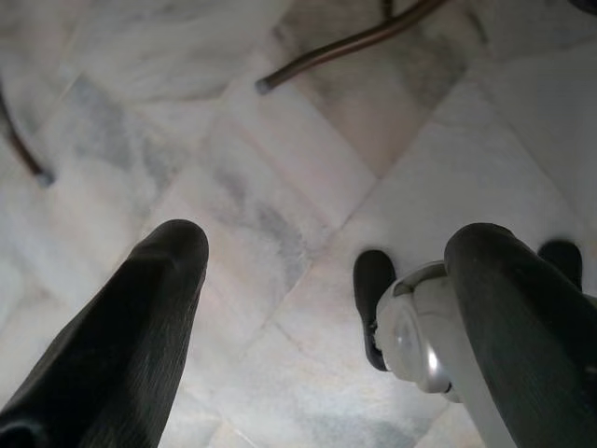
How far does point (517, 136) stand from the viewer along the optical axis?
597mm

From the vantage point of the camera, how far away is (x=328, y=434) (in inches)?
24.26

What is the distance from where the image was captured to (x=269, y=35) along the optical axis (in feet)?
2.055

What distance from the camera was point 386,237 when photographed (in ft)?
2.002

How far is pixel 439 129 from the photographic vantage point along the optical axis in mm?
604

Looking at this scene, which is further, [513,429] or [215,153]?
[215,153]

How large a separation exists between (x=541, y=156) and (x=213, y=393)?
0.655m

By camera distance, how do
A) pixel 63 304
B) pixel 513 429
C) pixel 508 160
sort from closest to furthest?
pixel 513 429 → pixel 508 160 → pixel 63 304

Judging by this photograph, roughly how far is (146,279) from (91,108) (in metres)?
0.706

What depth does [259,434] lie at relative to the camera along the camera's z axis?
626mm

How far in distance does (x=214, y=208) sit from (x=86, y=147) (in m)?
0.252

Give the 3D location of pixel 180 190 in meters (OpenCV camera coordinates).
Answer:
(-0.207, -0.054, 0.638)

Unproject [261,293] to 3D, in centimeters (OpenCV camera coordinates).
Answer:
(-6.9, 11.6, 62.6)

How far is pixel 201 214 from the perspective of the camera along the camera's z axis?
0.635 m

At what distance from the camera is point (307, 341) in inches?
24.38

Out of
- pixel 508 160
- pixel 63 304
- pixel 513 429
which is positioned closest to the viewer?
pixel 513 429

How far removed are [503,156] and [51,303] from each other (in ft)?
2.618

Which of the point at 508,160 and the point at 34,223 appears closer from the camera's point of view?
the point at 508,160

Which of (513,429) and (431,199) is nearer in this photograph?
(513,429)

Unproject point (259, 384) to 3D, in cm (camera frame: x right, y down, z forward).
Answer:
(-7.2, 26.6, 62.6)

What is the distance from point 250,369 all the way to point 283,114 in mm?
424

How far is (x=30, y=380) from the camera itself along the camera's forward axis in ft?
0.181
